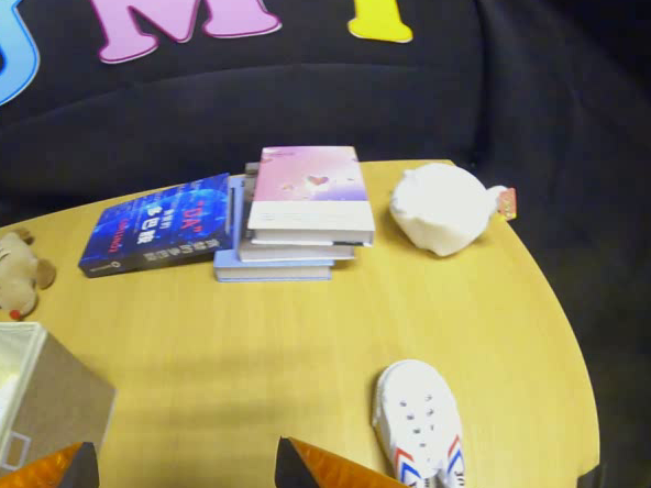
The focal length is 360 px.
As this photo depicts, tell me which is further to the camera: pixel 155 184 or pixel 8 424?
pixel 155 184

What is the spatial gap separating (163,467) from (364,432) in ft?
0.736

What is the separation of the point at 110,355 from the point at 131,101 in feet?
1.902

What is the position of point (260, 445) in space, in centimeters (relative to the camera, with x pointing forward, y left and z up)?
(32.0, 5.3, -24.0)

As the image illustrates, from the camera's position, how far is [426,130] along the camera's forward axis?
2.919ft

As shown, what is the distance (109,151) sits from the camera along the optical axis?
67.5cm

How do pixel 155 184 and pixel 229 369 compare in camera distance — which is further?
pixel 155 184

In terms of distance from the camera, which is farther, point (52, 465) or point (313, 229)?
point (313, 229)

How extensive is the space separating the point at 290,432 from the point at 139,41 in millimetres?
783

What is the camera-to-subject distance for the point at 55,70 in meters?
0.504

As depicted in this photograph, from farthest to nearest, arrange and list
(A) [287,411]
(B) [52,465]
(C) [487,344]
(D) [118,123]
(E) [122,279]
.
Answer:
(D) [118,123]
(E) [122,279]
(C) [487,344]
(A) [287,411]
(B) [52,465]

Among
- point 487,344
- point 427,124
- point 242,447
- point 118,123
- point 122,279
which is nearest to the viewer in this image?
point 242,447

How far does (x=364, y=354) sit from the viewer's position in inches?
16.60

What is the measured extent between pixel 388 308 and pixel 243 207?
0.276 meters

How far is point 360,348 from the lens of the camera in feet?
1.405

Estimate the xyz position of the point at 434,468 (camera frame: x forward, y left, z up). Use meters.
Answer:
(0.270, -0.128, -0.223)

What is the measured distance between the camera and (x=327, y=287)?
0.508m

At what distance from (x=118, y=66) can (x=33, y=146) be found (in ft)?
0.964

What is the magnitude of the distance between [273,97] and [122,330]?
0.610m

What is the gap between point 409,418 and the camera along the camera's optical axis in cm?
31.9

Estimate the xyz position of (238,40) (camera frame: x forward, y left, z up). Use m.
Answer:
(0.609, 0.119, 0.478)

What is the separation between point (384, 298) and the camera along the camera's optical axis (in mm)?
494

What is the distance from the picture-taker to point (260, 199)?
0.510 metres
